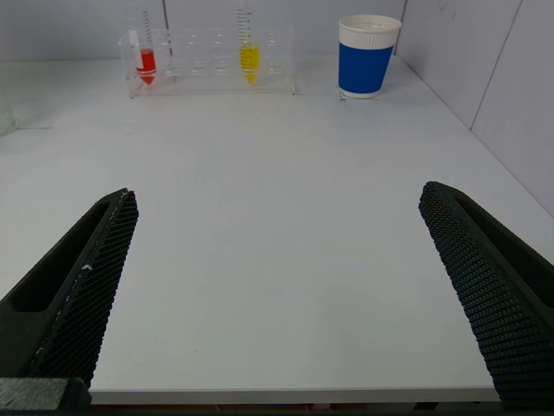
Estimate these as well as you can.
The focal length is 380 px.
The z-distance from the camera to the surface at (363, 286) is 27.0 cm.
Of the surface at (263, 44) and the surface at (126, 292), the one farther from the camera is the surface at (263, 44).
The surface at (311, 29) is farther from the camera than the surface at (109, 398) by 44.2 cm.
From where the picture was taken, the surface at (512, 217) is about 33.6 cm away.
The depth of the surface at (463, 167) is 39.4 cm.
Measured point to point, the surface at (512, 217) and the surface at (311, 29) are 46.7 cm apart.
